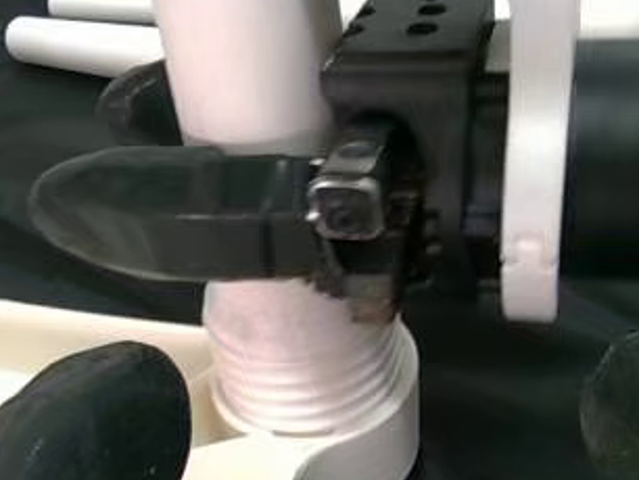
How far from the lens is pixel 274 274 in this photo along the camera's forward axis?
0.545ft

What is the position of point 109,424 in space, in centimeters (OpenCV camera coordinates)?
(-2.0, 1.7, 7.8)

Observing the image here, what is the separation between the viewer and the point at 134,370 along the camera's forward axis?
8.9cm

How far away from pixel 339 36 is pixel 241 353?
8.0cm

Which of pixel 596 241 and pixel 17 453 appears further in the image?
pixel 596 241

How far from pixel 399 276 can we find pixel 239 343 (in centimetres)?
5.7

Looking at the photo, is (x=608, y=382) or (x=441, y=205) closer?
(x=608, y=382)

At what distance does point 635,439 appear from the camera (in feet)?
0.29

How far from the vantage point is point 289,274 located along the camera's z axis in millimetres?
166

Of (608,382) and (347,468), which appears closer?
(608,382)

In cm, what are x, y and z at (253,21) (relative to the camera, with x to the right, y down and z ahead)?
(-1.2, -4.1, 16.4)

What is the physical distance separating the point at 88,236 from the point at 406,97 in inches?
2.79

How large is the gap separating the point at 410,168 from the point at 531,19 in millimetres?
35

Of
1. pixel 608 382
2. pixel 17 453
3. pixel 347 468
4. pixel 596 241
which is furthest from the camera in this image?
pixel 347 468

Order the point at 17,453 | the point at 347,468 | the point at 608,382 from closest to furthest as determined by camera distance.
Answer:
1. the point at 17,453
2. the point at 608,382
3. the point at 347,468

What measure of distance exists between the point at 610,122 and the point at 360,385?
0.09 meters

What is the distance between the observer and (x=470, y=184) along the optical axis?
0.16 m

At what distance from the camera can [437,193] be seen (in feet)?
0.53

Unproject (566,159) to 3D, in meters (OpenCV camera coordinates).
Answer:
(0.044, -0.014, 0.152)

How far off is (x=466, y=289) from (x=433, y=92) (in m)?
0.04

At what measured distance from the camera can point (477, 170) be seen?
0.527 feet

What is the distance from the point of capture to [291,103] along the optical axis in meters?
0.17

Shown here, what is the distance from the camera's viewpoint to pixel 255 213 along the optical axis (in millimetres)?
159
